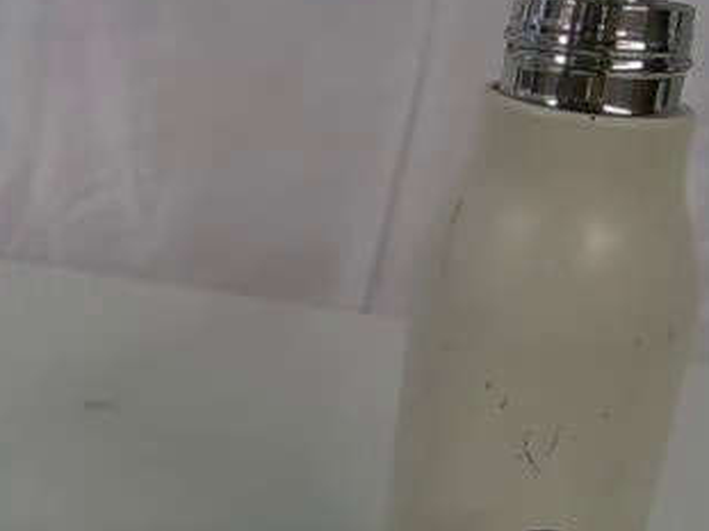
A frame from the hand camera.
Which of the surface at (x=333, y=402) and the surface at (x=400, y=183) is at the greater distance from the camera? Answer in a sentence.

In this photo, of the surface at (x=333, y=402) and the surface at (x=400, y=183), the more distant one is the surface at (x=400, y=183).

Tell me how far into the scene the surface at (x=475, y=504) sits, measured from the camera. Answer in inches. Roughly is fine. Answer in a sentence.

The estimated depth of the surface at (x=475, y=504) from the camera is 9 inches.

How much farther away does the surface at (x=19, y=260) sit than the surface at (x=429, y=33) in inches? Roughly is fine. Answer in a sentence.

From the camera, the surface at (x=19, y=260) is more distant than the surface at (x=429, y=33) by 4 inches.

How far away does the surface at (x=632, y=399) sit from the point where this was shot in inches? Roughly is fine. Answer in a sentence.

The distance between the camera and the surface at (x=632, y=399) comes out to 8 inches.

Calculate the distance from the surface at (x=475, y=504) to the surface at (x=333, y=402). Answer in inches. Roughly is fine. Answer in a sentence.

In the real scene, the surface at (x=475, y=504) and the surface at (x=333, y=402) are separated by 10 inches, point to point.

